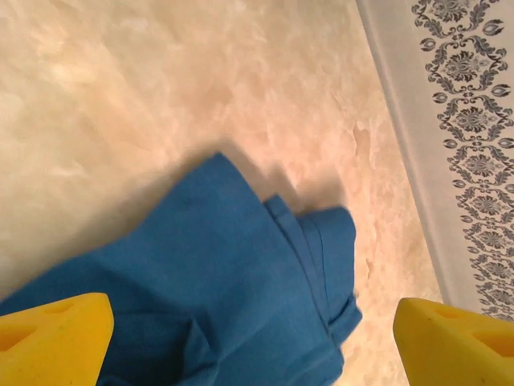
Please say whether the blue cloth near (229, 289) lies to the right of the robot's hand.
No
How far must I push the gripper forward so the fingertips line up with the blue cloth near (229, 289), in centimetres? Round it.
About 11 centimetres, forward only.
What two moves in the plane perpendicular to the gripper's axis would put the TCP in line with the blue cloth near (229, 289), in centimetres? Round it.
Move the gripper 2 centimetres to the left and 10 centimetres down.
